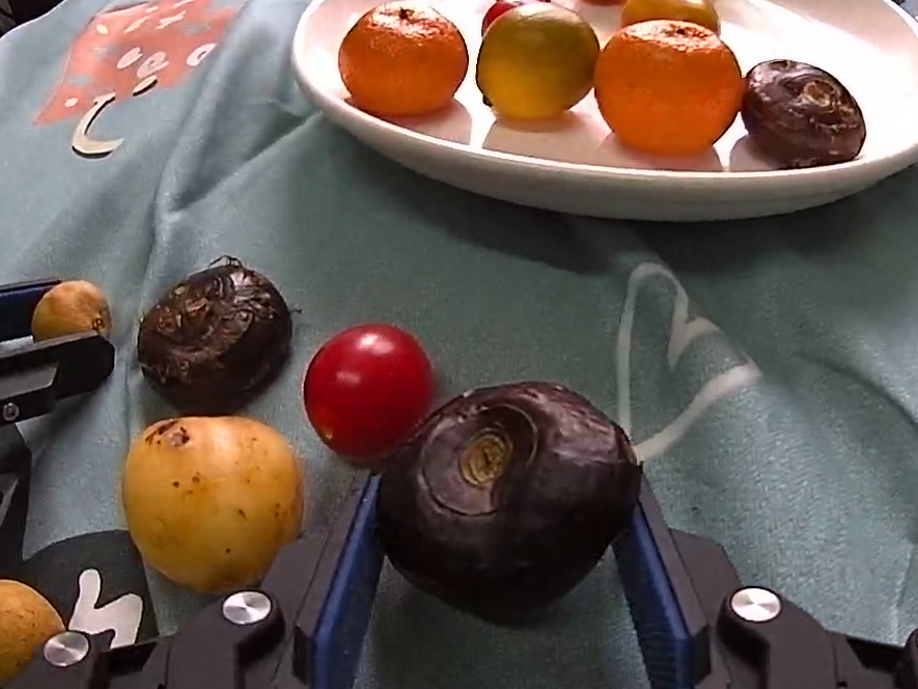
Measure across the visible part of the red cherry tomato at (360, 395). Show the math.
True span ~ 3.0 cm
Endpoints: (316, 433), (420, 345)
Apparent span = sqrt((420 - 316)**2 + (433 - 345)**2) = 136 px
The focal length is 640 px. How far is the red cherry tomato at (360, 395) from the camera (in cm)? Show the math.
Distance = focal length * true span / apparent span = 640 * 3.0 / 136 = 14.1 cm
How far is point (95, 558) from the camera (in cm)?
12.6
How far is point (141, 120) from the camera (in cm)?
24.7
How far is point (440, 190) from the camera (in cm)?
19.9
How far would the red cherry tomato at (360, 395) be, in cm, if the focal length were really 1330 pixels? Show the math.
Distance = focal length * true span / apparent span = 1330 * 3.0 / 136 = 29.3 cm
